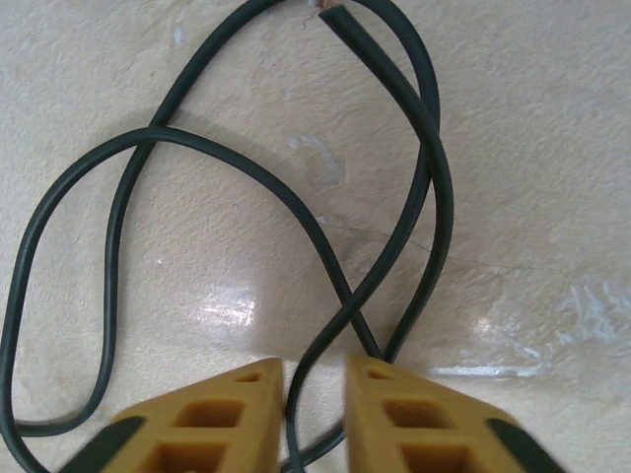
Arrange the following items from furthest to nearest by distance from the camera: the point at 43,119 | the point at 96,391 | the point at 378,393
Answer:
1. the point at 96,391
2. the point at 43,119
3. the point at 378,393

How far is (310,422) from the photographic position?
108mm

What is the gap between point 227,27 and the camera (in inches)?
3.13

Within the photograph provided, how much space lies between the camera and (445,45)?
7.6 cm

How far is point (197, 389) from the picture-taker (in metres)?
0.074

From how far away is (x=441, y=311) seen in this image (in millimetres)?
92

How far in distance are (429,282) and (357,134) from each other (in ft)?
0.121

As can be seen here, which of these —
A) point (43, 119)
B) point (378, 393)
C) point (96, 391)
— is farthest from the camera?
point (96, 391)

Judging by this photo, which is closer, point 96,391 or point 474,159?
point 474,159

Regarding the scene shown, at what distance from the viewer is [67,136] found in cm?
9.4

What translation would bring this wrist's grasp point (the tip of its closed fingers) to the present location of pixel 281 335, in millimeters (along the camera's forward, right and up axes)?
(8, -9, 7)

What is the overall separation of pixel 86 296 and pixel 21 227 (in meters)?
0.025

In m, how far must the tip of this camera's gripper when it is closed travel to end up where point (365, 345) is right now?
0.014

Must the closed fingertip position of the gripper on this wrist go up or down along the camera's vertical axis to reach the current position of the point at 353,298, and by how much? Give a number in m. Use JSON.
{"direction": "up", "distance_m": 0.019}

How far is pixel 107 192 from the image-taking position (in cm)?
9.7

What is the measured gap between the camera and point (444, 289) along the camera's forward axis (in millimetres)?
91

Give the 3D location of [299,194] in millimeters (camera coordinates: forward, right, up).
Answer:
(89, -3, 9)

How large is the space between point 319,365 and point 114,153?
73 millimetres

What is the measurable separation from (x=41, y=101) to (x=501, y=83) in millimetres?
104

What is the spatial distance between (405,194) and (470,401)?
43mm

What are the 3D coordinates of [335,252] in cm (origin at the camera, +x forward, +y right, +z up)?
(9.2, 0.5, -0.4)

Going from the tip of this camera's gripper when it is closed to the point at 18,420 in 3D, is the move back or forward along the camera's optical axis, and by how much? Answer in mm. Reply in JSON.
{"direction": "forward", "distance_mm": 34}

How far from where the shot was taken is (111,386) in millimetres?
117

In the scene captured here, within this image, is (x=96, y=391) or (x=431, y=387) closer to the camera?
(x=431, y=387)

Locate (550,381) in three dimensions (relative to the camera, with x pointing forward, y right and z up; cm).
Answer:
(9.3, 5.8, -3.6)

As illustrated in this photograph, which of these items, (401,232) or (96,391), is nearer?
(401,232)
